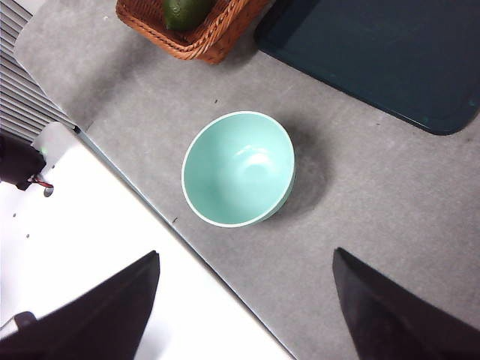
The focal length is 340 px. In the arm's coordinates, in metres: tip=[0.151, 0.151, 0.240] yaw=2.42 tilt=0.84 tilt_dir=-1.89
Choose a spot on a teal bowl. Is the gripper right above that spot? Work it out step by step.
Teal bowl: pixel (238, 169)
Going straight down, the gripper lands at: (342, 294)
Gap right in the picture: about -0.100 m
Gap up in the picture: about 0.135 m
Picture right, in the arm's axes = (cos(yaw), sin(yaw)) = (cos(2.42), sin(2.42)) = (-0.751, 0.661)
Picture up, in the arm's axes = (-sin(yaw), cos(yaw)) = (-0.661, -0.751)
Move = gap right * picture right + gap up * picture up = -0.100 * (-0.751, 0.661) + 0.135 * (-0.661, -0.751) = (-0.014, -0.167) m
New position = tip + move = (0.151, 0.151) + (-0.014, -0.167) = (0.137, -0.016) m
Length of the move = sqrt((-0.014)^2 + (-0.167)^2) = 0.168 m
Lined up (within 0.02 m)? 0.168 >= 0.02, so no
